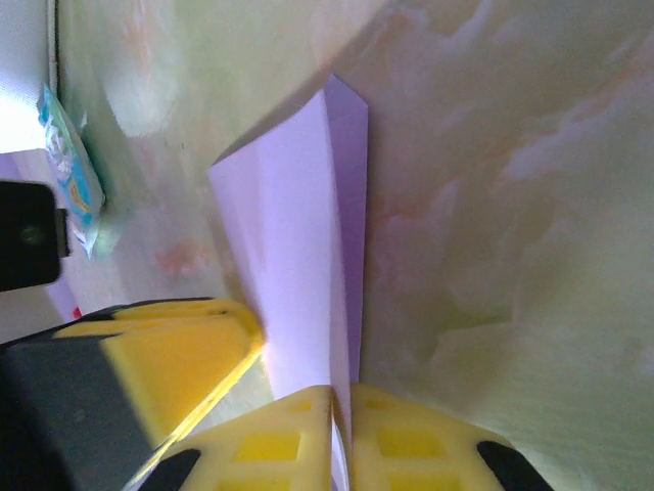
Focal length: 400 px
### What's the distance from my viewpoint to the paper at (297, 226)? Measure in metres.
0.111 metres or so.

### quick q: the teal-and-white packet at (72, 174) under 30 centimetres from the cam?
Yep

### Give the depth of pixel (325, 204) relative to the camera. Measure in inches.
3.9 inches, roughly.

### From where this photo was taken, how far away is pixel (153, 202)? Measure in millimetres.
201 millimetres from the camera.

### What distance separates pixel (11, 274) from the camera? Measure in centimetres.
Pixel (11, 274) sits about 15.0 centimetres away.

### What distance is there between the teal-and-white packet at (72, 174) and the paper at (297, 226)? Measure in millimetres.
The distance is about 200 millimetres.

